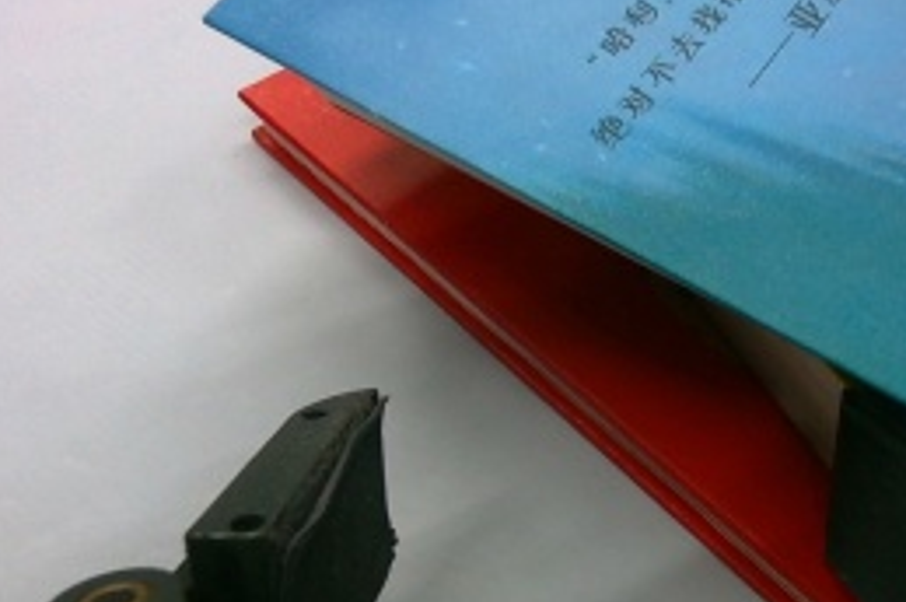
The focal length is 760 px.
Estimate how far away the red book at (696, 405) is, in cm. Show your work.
True span ≈ 2.5 cm
Opposite edges: (632, 477), (736, 362)
Apparent span = √((736 - 632)² + (477 - 362)²) = 155 px
Distance from the camera = focal length × true span / apparent span = 760 × 2.5 / 155 = 12.3 cm
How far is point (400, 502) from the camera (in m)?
0.123
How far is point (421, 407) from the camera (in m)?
0.132
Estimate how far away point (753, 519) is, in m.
0.109
